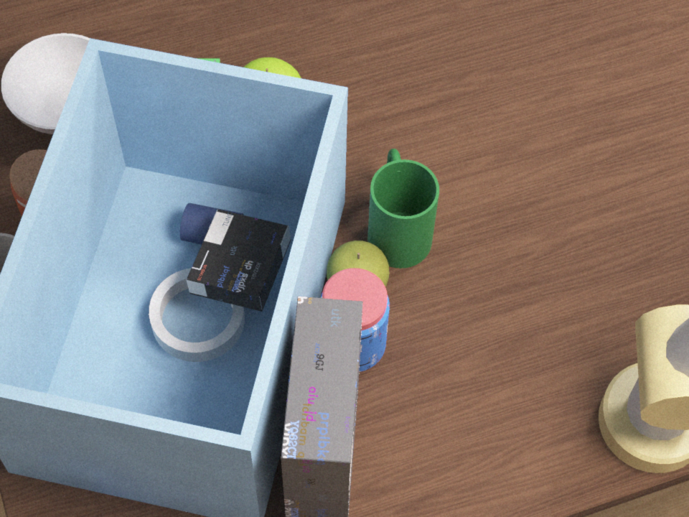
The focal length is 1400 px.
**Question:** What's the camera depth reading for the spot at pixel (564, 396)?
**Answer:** 1.44 m

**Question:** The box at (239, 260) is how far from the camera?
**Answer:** 1.42 m

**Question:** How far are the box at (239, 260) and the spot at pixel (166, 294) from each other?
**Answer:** 0.10 m

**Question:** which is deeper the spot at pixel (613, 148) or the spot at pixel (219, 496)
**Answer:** the spot at pixel (613, 148)

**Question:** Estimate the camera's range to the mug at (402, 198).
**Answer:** 1.51 m

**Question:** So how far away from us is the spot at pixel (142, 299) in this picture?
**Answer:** 1.49 m

